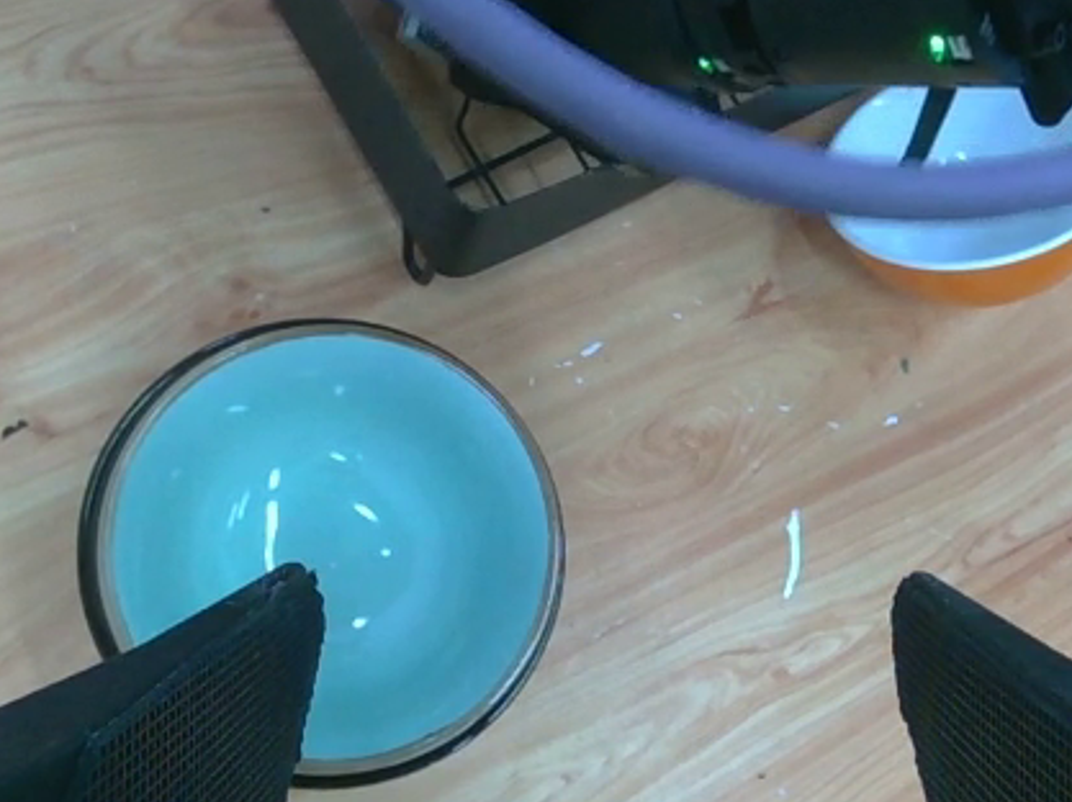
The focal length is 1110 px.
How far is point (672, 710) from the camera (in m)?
0.39
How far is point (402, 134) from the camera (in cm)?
33.8
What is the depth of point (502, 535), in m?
0.32
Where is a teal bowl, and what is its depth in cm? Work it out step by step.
Pixel: (320, 448)
Edge pixels: (134, 409), (528, 671)
Size in pixels = √((528 − 134)² + (671 − 409)²) = 473 px
True size ≈ 12.5 cm
Distance from the camera = focal length × true size ÷ size in pixels = 1110 × 12.5 ÷ 473 = 29.3 cm
